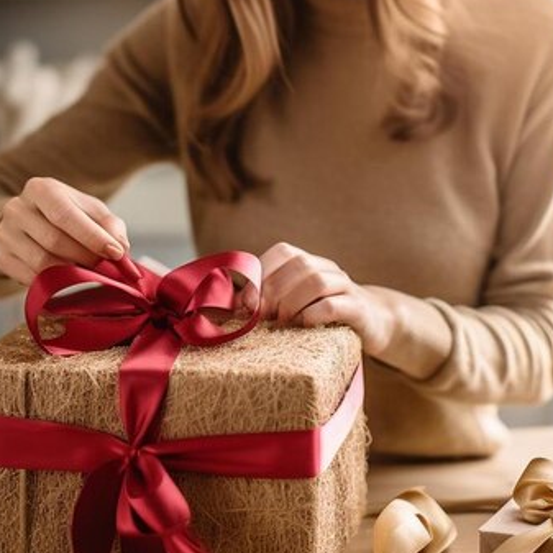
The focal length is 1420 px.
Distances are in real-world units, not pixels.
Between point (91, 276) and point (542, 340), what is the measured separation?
0.50 m

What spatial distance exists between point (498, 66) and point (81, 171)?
50 centimetres

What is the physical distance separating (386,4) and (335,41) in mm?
94

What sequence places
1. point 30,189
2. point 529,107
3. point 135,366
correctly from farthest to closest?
point 529,107, point 30,189, point 135,366

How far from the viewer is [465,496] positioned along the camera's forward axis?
1.24 m

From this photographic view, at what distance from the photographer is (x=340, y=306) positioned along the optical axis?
1087 mm

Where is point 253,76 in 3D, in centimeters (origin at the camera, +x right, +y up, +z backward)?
(-2, 21, -150)

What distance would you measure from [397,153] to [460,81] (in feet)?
0.32

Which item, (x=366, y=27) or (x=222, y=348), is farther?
(x=366, y=27)

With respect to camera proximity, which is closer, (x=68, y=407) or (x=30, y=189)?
(x=68, y=407)

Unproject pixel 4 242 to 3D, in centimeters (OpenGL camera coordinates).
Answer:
(-24, 3, -122)

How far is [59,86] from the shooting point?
134 inches

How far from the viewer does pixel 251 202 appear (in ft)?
5.04

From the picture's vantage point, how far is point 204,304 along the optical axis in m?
1.02

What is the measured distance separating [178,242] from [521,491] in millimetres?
2409

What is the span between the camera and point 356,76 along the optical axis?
5.02 ft

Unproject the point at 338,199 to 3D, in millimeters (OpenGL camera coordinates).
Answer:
(66, 81, -1497)

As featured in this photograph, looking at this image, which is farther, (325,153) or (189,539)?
(325,153)

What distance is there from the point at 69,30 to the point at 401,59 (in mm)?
2347

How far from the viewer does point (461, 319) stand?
4.20 feet

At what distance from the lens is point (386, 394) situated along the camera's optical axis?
147 cm

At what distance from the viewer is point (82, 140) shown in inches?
64.7

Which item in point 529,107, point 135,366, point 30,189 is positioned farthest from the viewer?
point 529,107
